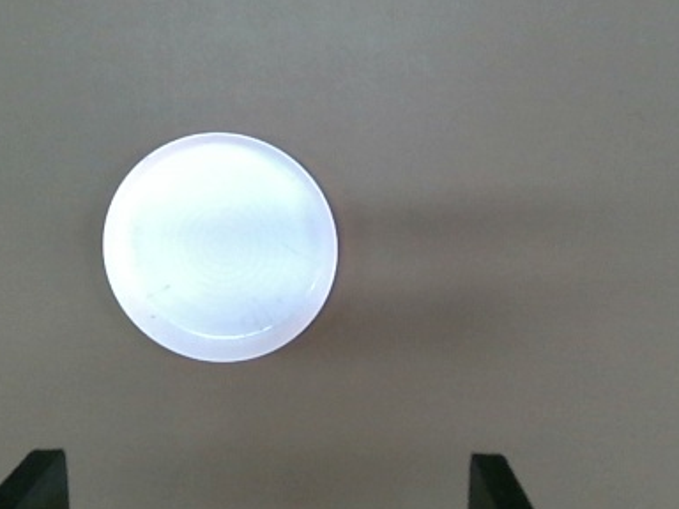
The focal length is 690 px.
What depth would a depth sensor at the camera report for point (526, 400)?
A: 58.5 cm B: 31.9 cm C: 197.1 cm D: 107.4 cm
A

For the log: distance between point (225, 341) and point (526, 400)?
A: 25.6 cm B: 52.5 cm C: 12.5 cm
A

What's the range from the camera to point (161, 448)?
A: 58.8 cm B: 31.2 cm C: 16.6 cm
A

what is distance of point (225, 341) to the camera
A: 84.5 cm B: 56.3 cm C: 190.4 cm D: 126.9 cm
B

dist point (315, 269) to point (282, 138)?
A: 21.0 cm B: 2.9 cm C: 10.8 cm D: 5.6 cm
C

